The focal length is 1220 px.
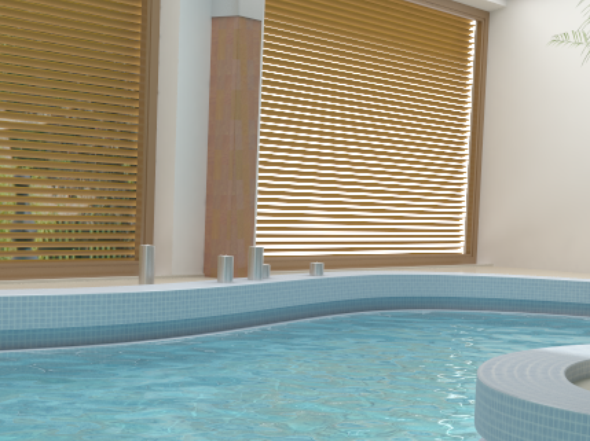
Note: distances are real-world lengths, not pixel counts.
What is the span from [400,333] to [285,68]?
3817 mm

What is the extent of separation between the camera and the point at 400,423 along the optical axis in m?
5.40

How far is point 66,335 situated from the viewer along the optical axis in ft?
25.1

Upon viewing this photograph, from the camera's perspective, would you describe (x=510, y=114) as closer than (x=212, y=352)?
No

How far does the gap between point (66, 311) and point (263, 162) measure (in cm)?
459

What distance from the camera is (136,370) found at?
6766 mm

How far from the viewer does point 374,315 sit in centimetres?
1042

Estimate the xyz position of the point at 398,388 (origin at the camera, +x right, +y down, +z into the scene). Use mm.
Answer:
(547, 893, 6435)

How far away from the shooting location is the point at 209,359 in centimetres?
731

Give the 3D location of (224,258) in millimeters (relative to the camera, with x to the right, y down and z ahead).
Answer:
(-499, 281, 8880)

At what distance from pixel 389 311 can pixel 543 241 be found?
3859 millimetres

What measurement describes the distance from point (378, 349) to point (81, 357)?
6.52ft

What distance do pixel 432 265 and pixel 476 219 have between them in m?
1.40

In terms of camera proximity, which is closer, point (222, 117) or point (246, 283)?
point (246, 283)

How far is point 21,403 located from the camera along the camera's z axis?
564 centimetres

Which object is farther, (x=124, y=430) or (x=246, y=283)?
(x=246, y=283)

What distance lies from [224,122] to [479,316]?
2.77m

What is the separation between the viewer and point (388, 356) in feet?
25.3

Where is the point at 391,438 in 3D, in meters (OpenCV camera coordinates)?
(0.40, 0.92, 5.05)

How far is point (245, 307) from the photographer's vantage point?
29.2 feet

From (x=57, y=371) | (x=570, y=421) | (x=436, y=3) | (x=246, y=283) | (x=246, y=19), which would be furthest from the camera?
(x=436, y=3)

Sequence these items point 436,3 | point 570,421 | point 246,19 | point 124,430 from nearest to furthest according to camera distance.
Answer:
point 570,421, point 124,430, point 246,19, point 436,3

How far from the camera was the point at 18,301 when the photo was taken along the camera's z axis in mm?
7330
